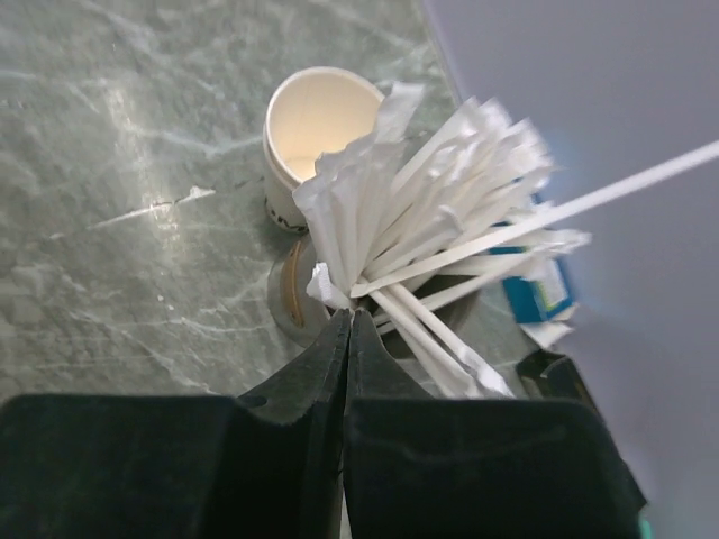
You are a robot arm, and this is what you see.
depth from camera for point (322, 394)
A. 15 cm
B. 8 cm
Answer: B.
From this vantage point, how far off is point (81, 329)?
A. 62 cm
B. 32 cm
Answer: B.
Is point (217, 334) less than 16 cm from the camera?
A. No
B. Yes
Answer: A.
